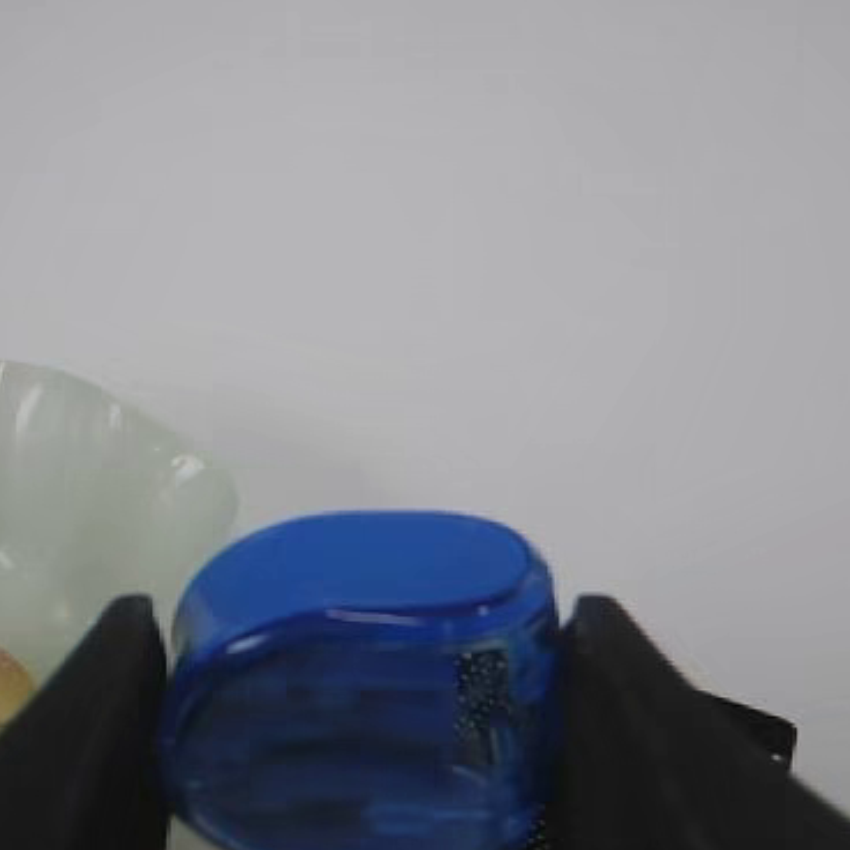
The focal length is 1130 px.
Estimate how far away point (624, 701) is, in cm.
9.3
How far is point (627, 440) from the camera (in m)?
0.390
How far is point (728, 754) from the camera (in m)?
0.085
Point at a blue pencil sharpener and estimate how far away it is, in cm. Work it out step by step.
Position in the image: (356, 731)
Edges: (170, 695), (554, 704)
Size in pixels = sqrt((554 - 170)^2 + (704 - 695)^2) = 384 px
True size ≈ 3.5 cm
Depth = focal length * true size / size in pixels = 1130 * 3.5 / 384 = 10.3 cm
